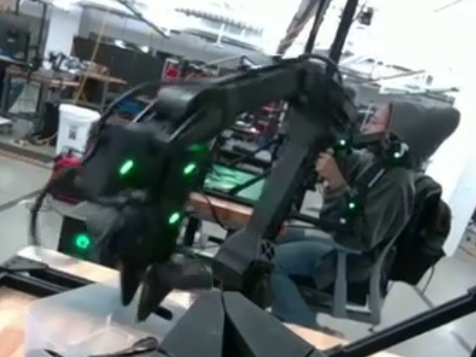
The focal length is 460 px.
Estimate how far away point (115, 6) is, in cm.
511.5
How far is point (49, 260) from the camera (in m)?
0.824
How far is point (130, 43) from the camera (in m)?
5.165
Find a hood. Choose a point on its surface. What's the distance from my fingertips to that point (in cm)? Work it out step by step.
Where the fingertips would meet: pixel (223, 314), depth ≈ 11.0 cm
Hood: pixel (422, 124), depth ≈ 171.2 cm
Ahead = object depth − fingertip depth = 171.2 − 11.0 = 160.2 cm
Right of the fingertips ≈ 89.7 cm
Down from the fingertips ≈ -42.9 cm
Straight-line distance = √(ahead² + right² + down²) = √(160.2² + 89.7² + (-42.9)²) = 188.5 cm
